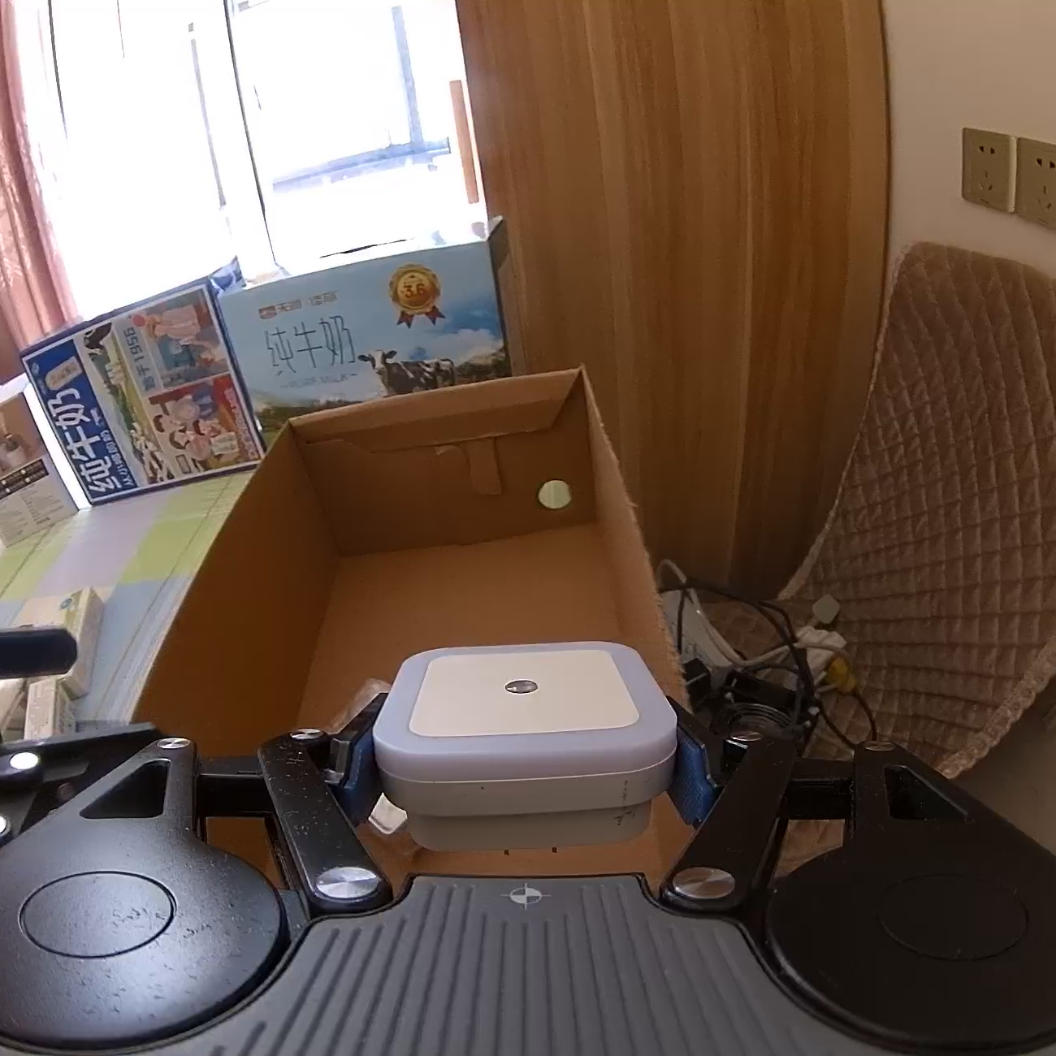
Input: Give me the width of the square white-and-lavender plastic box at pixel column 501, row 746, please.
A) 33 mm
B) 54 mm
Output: B)
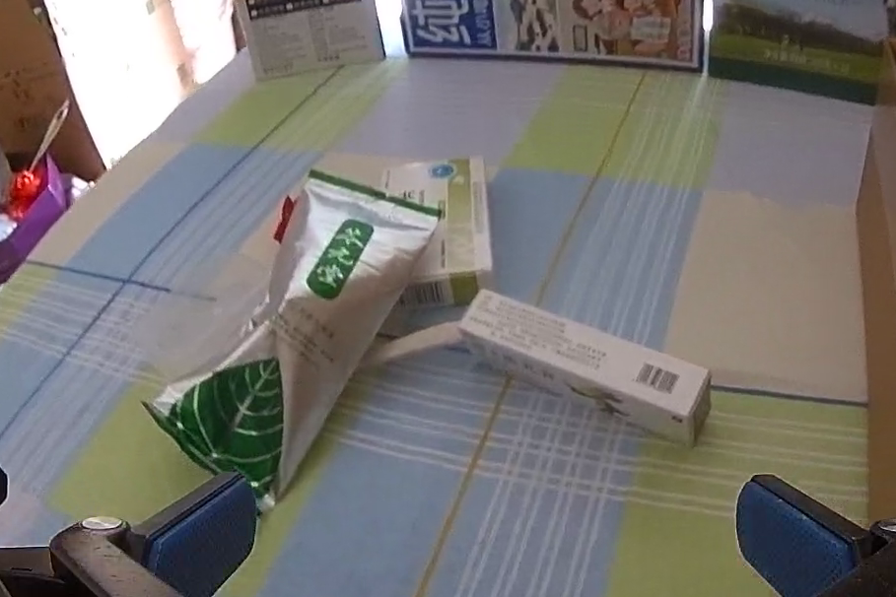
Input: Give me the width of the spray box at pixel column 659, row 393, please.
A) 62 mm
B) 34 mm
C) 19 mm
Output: B)
